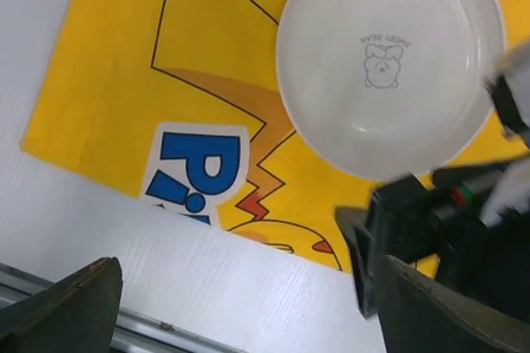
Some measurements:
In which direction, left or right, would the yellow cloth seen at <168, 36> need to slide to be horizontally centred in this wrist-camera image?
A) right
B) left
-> A)
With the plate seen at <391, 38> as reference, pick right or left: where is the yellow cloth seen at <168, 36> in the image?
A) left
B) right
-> A)
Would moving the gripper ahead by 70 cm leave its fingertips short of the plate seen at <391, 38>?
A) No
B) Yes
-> A)
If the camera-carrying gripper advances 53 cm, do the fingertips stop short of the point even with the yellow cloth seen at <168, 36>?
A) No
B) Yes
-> A)
